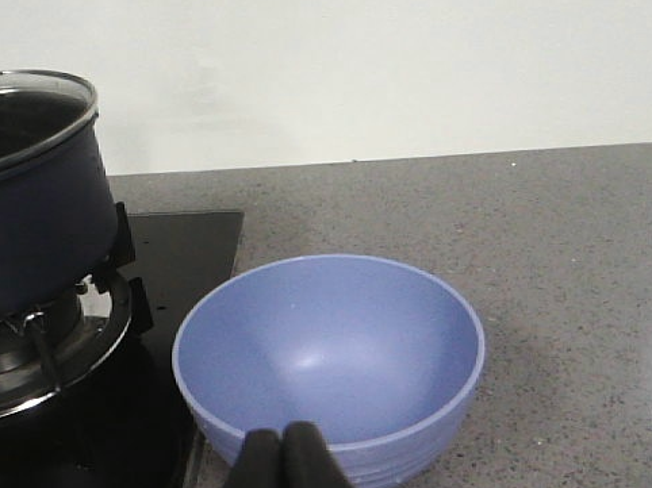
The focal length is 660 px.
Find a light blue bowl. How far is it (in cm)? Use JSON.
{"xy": [361, 346], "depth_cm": 40.0}
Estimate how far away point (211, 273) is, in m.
0.52
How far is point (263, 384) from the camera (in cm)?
38.4
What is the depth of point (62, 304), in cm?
43.1
